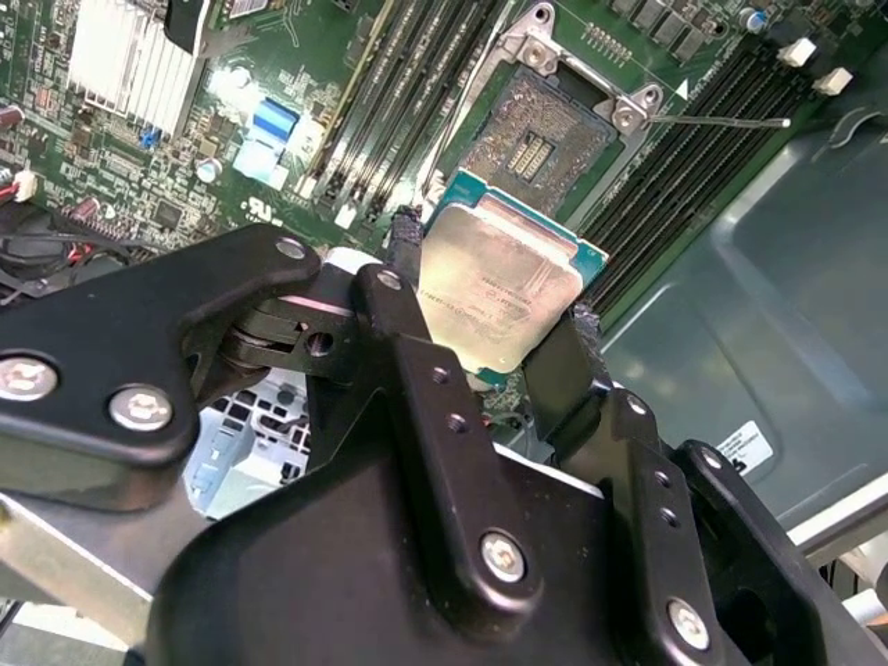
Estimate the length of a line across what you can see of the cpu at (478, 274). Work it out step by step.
True size: about 4.2 cm
Endpoints: (422, 240), (556, 323)
Size in pixels = sqrt((556 - 422)^2 + (323 - 240)^2) = 158 px
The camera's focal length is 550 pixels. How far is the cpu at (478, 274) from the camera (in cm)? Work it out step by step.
Distance from the camera = focal length * true size / size in pixels = 550 * 4.2 / 158 = 14.6 cm
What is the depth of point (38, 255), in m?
0.26
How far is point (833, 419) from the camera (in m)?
0.16
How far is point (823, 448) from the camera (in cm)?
16.2
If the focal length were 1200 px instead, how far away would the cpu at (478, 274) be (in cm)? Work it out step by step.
Distance from the camera = focal length * true size / size in pixels = 1200 * 4.2 / 158 = 31.9 cm
